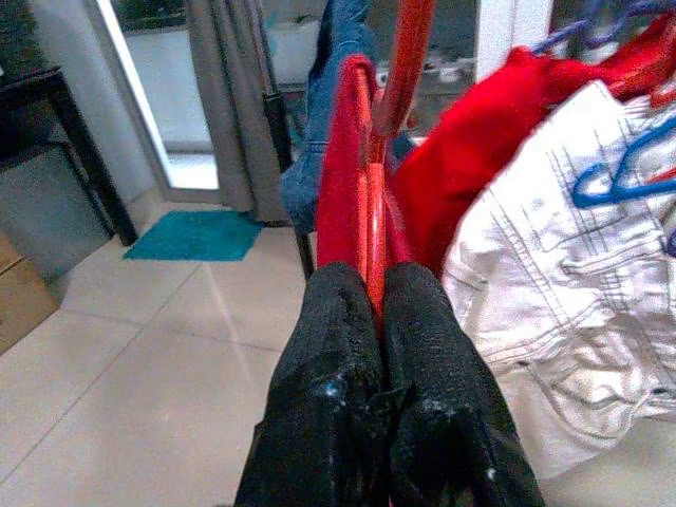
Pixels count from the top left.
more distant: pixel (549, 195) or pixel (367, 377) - pixel (549, 195)
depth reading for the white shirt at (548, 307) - 26.9 cm
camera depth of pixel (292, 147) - 63.5 cm
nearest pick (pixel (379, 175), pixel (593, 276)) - pixel (379, 175)
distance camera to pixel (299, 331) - 7.1 cm
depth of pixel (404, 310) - 7.5 cm
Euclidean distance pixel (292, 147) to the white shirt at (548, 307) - 45.8 cm
